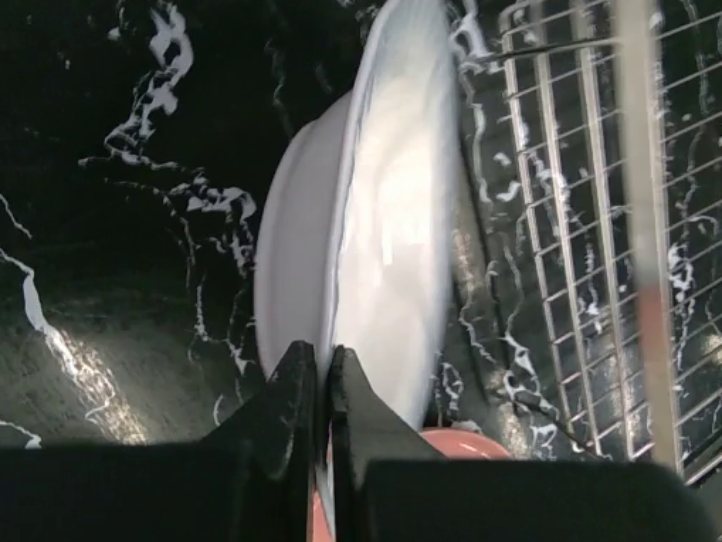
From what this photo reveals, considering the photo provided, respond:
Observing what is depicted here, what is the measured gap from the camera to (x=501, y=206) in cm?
33.2

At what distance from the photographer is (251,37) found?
0.801ft

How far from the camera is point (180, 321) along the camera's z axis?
0.253 m

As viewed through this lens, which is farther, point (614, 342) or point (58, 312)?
point (614, 342)

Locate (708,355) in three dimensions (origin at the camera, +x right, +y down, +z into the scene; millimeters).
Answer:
(292, 71, 473)

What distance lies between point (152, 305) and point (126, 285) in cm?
1.5

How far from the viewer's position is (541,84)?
12.90 inches

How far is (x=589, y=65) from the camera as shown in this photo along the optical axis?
0.343 meters

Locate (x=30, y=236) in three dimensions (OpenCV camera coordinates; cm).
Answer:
(-13.4, -1.4, 21.7)

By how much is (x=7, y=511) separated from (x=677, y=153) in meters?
0.451

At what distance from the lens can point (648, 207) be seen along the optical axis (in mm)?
225

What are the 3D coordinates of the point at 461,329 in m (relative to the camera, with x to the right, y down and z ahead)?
(0.060, 0.036, 0.337)

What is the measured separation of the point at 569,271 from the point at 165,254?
25.9 cm

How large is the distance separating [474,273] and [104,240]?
20.4 cm

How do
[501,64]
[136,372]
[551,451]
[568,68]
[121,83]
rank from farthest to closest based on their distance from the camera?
[551,451] → [568,68] → [501,64] → [136,372] → [121,83]

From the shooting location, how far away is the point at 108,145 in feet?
0.738

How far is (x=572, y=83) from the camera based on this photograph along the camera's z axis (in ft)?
1.111

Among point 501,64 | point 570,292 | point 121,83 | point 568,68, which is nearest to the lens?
point 121,83

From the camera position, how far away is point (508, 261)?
1.128 ft

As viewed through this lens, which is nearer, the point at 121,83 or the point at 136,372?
the point at 121,83

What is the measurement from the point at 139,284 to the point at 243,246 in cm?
5.0

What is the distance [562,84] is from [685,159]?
136 millimetres
